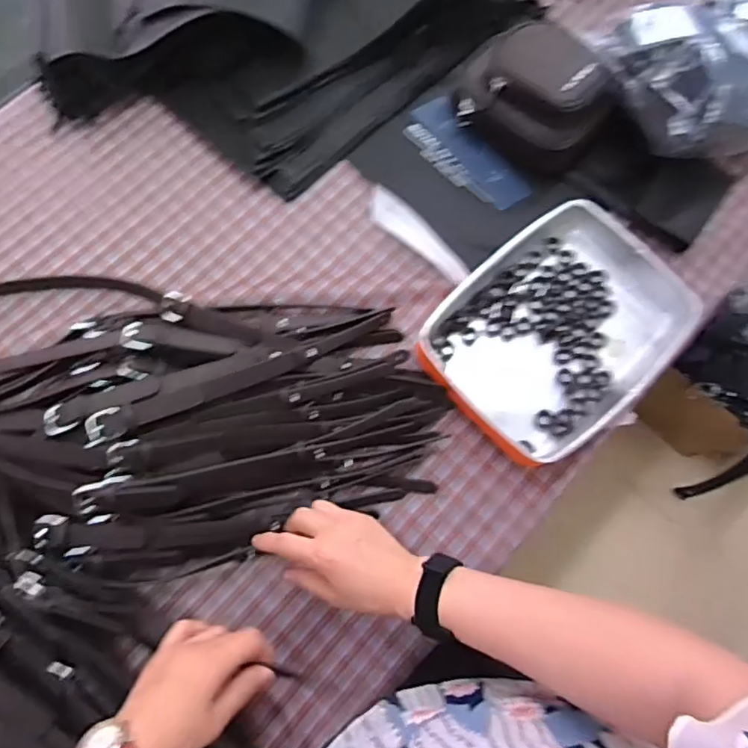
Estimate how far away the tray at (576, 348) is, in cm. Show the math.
Edge pixels: (470, 421), (646, 244)
Physical size ~ 27.3 cm
Size in pixels = sqrt((646 - 470)**2 + (421 - 244)**2) = 250 px
Focal length ~ 580 px
Distance = focal length * physical size / size in pixels = 580 * 27.3 / 250 = 63.3 cm
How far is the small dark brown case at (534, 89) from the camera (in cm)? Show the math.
Edge pixels: (473, 58), (584, 154)
Physical size ~ 17.2 cm
Size in pixels = sqrt((584 - 473)**2 + (154 - 58)**2) = 147 px
Distance = focal length * physical size / size in pixels = 580 * 17.2 / 147 = 67.9 cm
